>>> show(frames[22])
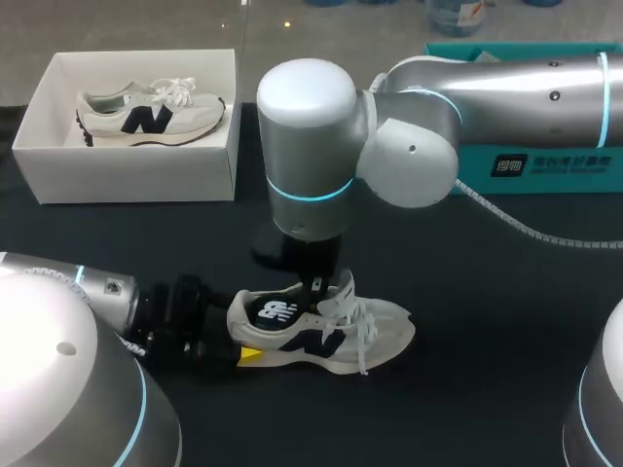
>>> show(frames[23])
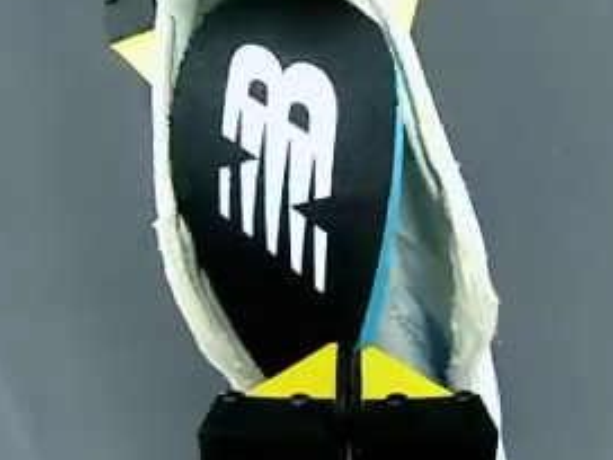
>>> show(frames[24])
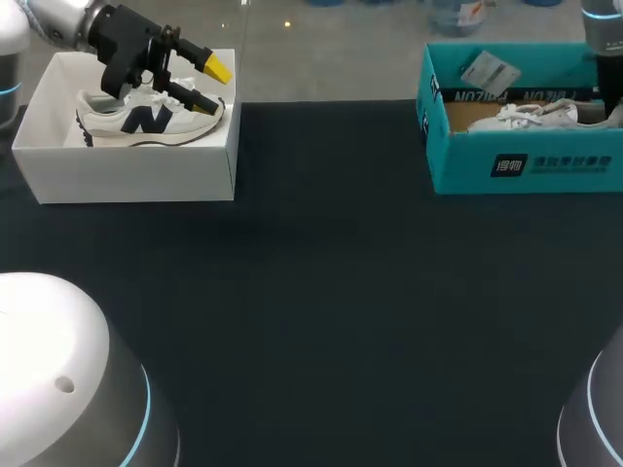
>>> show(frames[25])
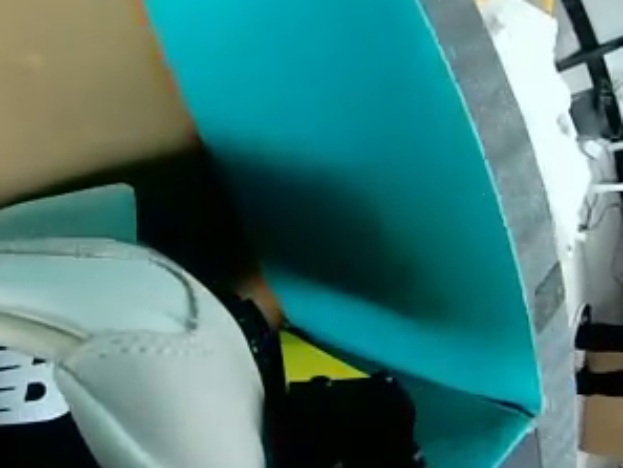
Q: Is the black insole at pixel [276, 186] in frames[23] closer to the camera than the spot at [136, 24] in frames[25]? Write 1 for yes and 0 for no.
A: 1
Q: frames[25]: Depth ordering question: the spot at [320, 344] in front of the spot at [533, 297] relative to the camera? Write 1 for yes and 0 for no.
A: 1
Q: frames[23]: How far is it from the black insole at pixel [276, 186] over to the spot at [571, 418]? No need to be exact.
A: Roughly 21 centimetres.
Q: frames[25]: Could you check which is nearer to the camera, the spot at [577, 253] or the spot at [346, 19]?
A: The spot at [346, 19].
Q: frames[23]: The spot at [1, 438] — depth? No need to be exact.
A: Roughly 25 centimetres.
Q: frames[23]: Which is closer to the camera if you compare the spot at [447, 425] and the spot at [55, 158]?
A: The spot at [447, 425].
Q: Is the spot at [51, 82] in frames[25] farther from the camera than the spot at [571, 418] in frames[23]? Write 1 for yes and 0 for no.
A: 0
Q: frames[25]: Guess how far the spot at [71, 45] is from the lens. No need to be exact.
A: Roughly 18 centimetres.
